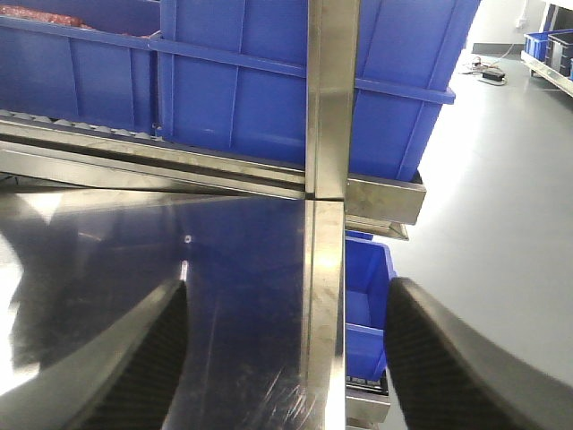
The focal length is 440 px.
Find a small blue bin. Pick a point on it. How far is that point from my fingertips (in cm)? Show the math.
Where the fingertips would meet: at (286, 311), depth: about 12.0 cm
Small blue bin: at (371, 272), depth: about 138.5 cm
Forward = object depth - fingertip depth = 138.5 - 12.0 = 126.5 cm
Right of the fingertips: about 26.5 cm
Down from the fingertips: about 19.5 cm
Straight-line distance = sqrt(forward^2 + right^2 + down^2) = sqrt(126.5^2 + 26.5^2 + 19.5^2) = 130.7 cm
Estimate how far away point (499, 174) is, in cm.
261.0
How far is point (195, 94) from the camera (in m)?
0.726
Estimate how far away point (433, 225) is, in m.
2.177
